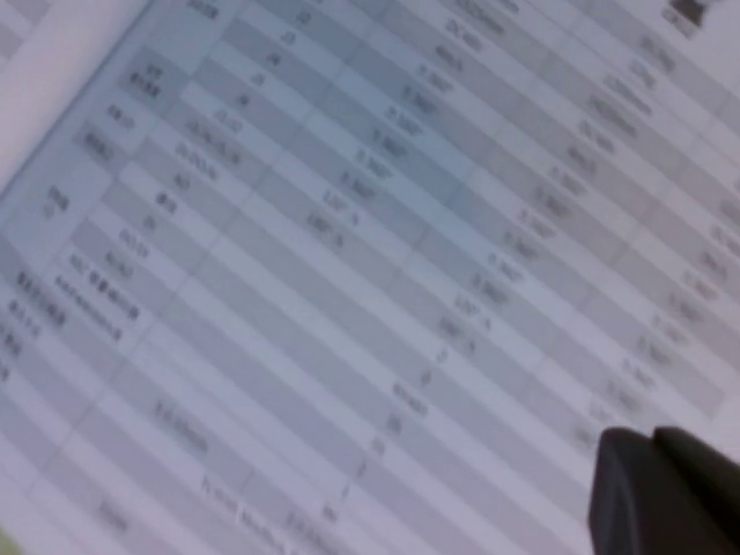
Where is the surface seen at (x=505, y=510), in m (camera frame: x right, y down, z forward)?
(0.037, 0.059, 0.190)

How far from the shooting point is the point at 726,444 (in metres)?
0.19

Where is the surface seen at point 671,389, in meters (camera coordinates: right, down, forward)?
(0.082, 0.026, 0.190)

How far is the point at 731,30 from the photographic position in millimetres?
198

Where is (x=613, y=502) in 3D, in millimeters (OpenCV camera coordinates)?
(37, 32, 107)

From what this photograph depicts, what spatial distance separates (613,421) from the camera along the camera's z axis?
0.19 meters

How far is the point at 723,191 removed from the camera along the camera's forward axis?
194mm

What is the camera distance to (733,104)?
196 millimetres

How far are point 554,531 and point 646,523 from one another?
108 mm

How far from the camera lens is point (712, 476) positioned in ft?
0.32

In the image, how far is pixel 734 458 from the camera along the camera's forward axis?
18.7 cm

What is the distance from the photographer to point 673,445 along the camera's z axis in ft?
0.35

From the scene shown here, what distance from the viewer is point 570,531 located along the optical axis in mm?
188
